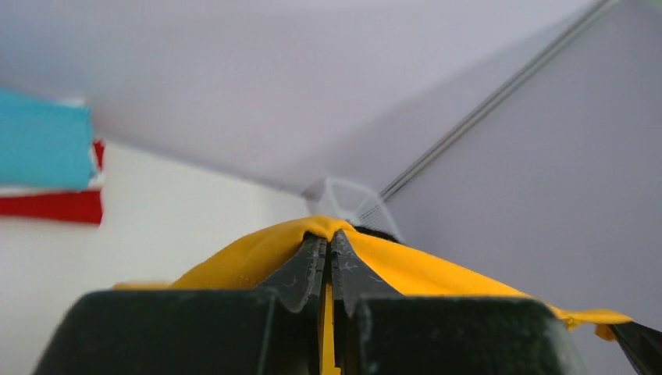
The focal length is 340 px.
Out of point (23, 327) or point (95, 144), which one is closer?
point (23, 327)

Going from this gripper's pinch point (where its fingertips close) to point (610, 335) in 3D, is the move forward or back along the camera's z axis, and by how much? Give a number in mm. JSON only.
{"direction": "forward", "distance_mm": 290}

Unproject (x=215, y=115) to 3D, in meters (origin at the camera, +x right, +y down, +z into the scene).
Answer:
(-0.259, -0.158, 0.765)

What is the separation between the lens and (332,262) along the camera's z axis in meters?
0.102

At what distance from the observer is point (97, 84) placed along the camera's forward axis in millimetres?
644

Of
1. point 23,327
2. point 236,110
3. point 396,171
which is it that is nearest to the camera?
point 23,327

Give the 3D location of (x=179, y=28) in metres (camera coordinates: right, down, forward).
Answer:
(-0.267, -0.278, 0.606)

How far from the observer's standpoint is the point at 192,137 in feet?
2.606

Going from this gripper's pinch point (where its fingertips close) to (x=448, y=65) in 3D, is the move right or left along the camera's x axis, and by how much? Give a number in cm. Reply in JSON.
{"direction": "right", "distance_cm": 29.5}

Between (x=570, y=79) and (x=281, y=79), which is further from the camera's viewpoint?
(x=570, y=79)

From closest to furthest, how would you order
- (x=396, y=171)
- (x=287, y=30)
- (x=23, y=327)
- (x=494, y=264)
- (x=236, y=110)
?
(x=23, y=327) → (x=287, y=30) → (x=236, y=110) → (x=494, y=264) → (x=396, y=171)

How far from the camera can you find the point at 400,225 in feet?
3.770

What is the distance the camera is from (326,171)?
1023 millimetres

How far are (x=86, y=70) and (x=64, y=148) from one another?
158mm

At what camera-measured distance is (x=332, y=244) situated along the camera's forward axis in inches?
4.77

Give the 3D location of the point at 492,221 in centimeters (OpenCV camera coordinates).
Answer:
(44.9, 10.0, 93.7)

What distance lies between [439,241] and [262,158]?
583 mm

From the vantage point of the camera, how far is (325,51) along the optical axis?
71.8cm

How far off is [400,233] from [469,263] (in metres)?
0.238

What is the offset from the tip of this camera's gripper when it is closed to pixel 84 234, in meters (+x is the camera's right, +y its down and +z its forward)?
(-0.412, 0.065, 0.421)

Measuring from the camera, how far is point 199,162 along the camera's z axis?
0.856m

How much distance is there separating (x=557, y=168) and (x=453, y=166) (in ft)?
0.929

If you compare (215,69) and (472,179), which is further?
(472,179)

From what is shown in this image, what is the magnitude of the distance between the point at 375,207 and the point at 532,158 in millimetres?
495

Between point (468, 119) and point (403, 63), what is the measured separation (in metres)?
0.343

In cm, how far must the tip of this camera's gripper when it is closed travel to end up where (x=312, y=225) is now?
1.0

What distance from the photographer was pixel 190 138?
0.795 meters
